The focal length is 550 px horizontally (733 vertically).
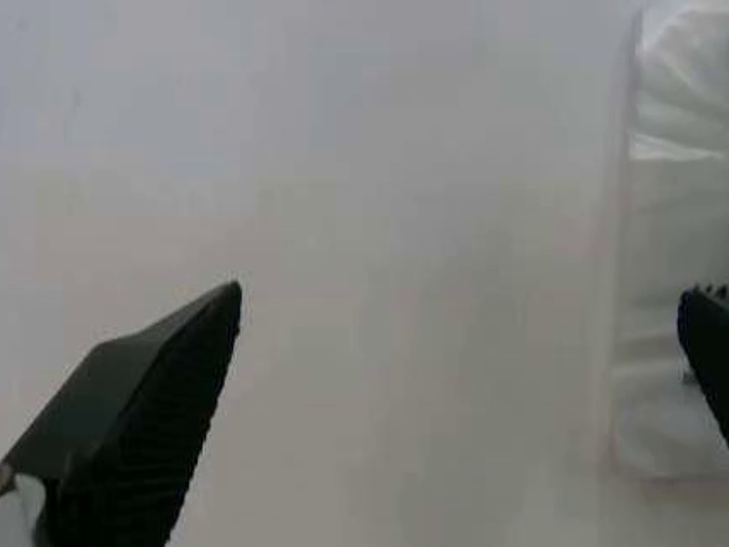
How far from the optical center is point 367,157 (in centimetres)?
46.4

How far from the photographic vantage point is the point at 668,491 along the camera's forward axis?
483 mm

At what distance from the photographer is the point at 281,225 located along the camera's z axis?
48.4cm

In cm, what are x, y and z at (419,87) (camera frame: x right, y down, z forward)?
(4.6, -11.1, 44.8)

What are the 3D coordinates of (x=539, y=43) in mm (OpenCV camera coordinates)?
(138, -135, 429)

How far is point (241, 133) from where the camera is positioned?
474mm

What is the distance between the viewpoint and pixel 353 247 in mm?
480

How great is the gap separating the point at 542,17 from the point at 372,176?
0.536ft

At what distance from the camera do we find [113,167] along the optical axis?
0.49 metres

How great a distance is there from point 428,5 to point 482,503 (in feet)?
1.10

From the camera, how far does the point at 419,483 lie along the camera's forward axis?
1.690ft

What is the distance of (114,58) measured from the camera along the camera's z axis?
1.560 feet

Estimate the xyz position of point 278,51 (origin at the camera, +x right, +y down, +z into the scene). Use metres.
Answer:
(-0.067, -0.132, 0.457)

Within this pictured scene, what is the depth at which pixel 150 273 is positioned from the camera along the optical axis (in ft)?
1.67

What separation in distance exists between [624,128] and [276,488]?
0.39 metres

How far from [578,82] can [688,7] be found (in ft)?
0.28

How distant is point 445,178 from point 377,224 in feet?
0.21

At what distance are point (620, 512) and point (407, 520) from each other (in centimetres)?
20.1
